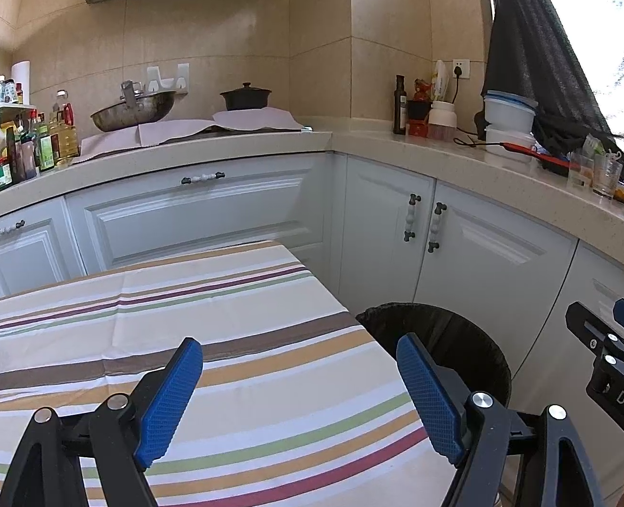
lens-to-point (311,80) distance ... 1.098 meters
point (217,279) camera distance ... 0.427 meters
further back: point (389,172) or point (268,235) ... point (268,235)
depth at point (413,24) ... 0.889 meters
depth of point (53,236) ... 0.553 meters
